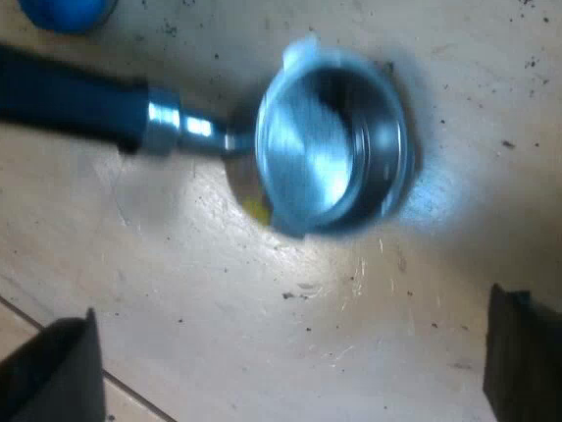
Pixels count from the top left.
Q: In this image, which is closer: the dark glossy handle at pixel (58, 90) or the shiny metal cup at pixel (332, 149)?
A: The dark glossy handle
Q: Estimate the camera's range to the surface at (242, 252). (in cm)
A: 25.6 cm
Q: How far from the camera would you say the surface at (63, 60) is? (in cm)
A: 28.1 cm
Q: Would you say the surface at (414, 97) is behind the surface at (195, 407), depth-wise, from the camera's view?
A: No
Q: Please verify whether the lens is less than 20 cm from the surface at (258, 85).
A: No
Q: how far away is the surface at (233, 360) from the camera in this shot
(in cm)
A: 26.1 cm
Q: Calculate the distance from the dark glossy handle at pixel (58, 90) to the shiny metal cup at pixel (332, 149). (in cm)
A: 10.3 cm
